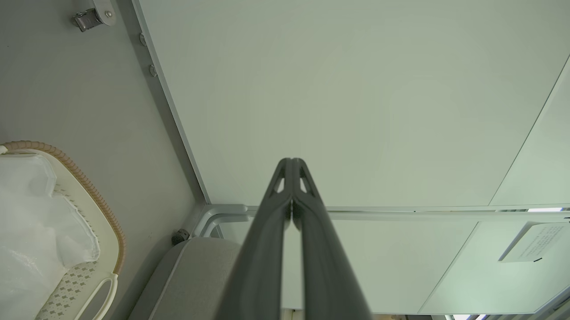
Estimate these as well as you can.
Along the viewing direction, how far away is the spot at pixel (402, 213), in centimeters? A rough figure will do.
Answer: 88
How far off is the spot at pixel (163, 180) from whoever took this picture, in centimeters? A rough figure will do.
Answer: 75
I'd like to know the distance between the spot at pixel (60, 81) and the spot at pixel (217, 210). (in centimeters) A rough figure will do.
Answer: 67
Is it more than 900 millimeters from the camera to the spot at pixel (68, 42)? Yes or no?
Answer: No.
